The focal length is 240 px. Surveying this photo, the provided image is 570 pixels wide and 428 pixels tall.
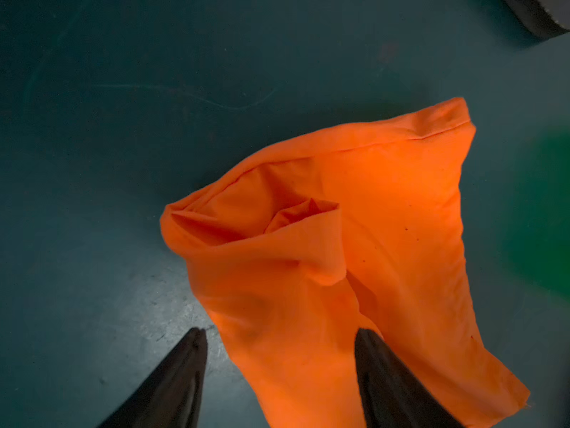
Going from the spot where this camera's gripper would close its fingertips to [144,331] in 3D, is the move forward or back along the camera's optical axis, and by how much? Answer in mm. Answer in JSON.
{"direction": "forward", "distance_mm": 53}

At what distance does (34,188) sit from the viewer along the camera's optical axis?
0.410 feet

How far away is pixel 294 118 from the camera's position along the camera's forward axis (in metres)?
0.16

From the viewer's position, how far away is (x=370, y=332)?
89 millimetres

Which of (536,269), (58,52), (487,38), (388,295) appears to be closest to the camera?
(58,52)

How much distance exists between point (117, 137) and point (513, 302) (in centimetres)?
38.8

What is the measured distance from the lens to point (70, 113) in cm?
12.6

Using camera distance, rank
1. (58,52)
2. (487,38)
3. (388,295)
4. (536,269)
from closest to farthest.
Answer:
(58,52) < (388,295) < (487,38) < (536,269)

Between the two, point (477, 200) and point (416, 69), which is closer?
point (416, 69)

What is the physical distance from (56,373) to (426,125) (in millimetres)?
273

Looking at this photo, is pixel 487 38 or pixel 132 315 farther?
pixel 487 38

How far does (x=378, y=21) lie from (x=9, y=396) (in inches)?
12.65

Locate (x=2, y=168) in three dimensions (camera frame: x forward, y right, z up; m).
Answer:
(0.120, -0.144, 0.022)

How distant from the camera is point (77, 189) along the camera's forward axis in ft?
0.43

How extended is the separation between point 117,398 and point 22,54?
0.613 feet

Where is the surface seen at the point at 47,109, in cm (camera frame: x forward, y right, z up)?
(12.3, -12.5, 5.1)

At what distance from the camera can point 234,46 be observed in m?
0.15

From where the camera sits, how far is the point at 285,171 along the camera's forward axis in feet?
0.49

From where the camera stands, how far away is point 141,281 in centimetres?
14.6

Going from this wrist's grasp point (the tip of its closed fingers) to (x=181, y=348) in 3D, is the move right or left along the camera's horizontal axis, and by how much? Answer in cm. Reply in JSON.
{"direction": "left", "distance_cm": 3.4}

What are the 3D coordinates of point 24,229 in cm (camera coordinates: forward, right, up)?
(12.6, -13.9, -0.8)

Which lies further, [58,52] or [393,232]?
[393,232]

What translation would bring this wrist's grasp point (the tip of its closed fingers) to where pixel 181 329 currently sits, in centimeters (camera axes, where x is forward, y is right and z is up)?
(6.0, -6.7, -2.1)

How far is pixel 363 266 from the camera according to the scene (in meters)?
0.18

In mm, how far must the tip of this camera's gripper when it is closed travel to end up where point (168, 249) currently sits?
93

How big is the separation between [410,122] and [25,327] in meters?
0.26

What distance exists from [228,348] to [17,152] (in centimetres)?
14.7
